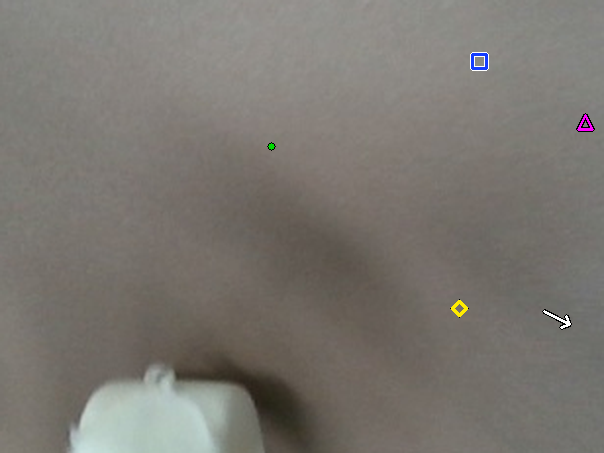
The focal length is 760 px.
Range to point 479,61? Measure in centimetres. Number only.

15.6

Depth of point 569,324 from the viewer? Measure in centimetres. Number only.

16.7

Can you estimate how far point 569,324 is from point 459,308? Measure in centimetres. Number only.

2.3

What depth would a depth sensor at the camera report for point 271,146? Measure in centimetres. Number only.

16.5

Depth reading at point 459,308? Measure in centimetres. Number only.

16.9

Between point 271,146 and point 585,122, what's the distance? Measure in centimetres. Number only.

6.3

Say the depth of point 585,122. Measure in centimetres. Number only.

15.7

